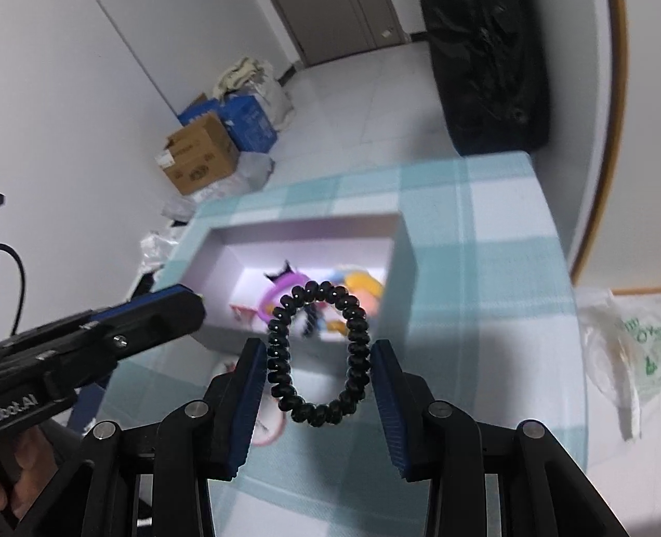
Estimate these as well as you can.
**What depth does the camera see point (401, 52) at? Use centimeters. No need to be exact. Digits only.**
182

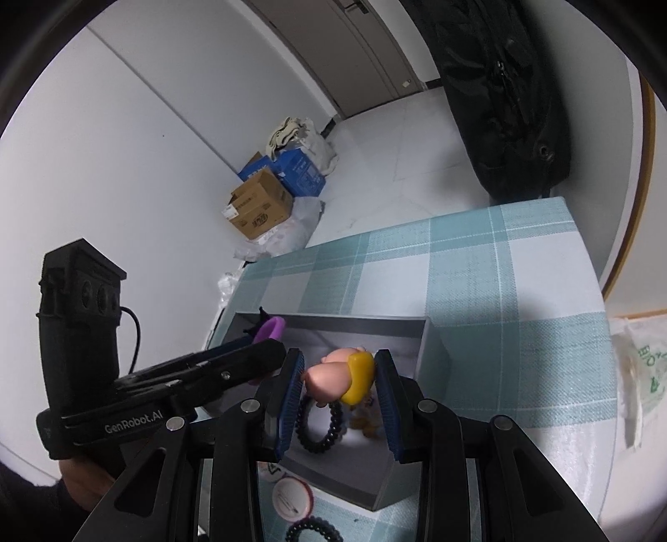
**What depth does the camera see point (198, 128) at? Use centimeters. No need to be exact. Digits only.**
101

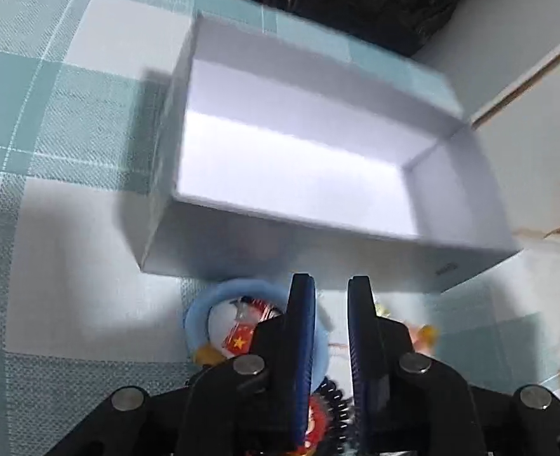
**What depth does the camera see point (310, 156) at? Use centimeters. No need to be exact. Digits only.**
23

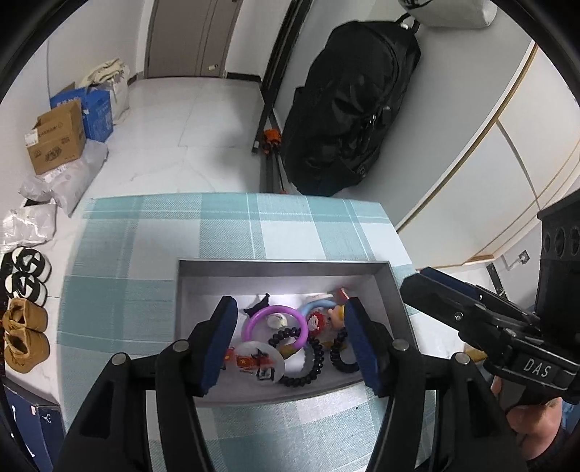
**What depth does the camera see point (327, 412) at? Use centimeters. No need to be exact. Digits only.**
16

